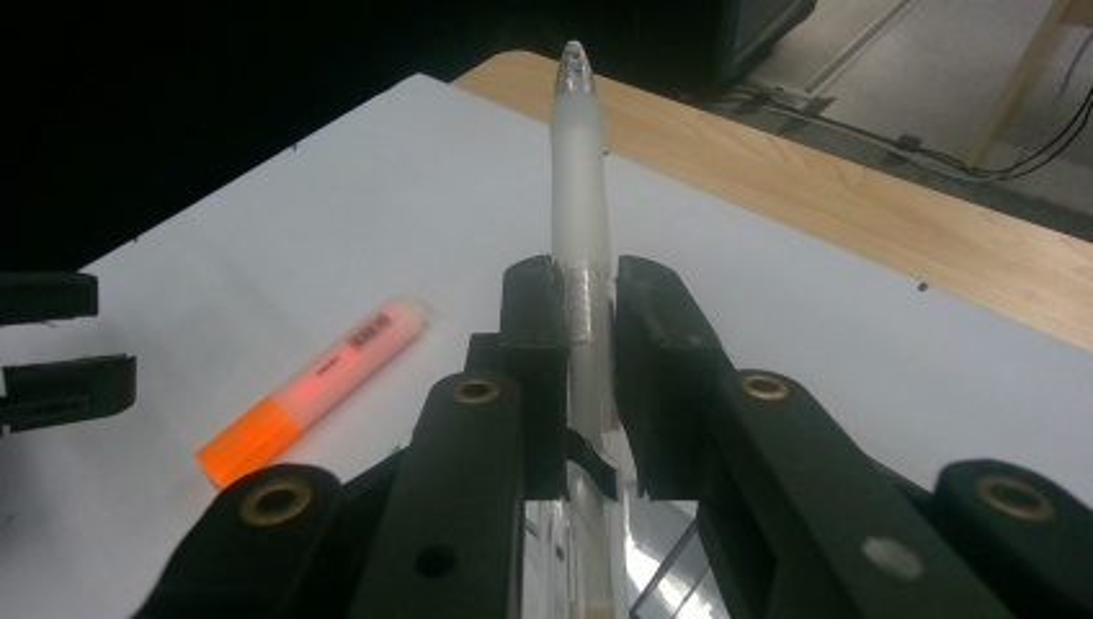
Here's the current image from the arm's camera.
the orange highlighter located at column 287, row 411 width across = 2.1 cm
